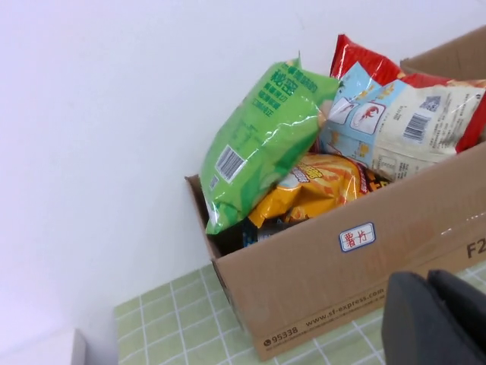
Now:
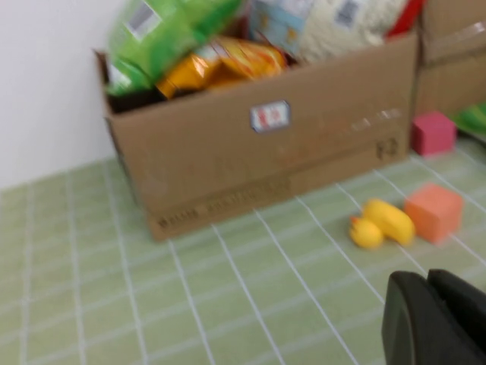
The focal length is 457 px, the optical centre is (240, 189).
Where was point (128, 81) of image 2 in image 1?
[224, 220]
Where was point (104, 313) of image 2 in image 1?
out of view
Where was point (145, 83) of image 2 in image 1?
[238, 217]
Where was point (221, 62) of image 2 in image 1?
[302, 187]
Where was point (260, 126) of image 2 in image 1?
[349, 248]
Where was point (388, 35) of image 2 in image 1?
[460, 144]
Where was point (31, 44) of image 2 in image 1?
[135, 182]
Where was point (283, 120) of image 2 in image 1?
[370, 238]
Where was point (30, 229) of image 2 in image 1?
[147, 347]
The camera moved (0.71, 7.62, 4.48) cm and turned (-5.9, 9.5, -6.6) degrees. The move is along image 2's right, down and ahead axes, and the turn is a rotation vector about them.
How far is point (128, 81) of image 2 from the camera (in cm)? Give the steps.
Match in image 1: (224, 220)
Lens distortion: small
With the camera's turn undone = (224, 220) rotated by (5.9, -9.5, 6.6) degrees = (146, 167)
Disparity in y = 167 - 81 = 86 px
Pixels from centre = 167 - 189 = -22 px
Depth = (focal length * move down - pixels from centre * move ahead) / disparity = (457 * 7.62 - (-22) * 4.48) / 86 = (3482.34 - (-98.56)) / 86 = 3580.9 / 86 = 41.6 cm
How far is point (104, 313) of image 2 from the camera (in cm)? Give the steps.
Match in image 1: out of view, so can't triangulate
Depth by eye ≈ 41.7 cm
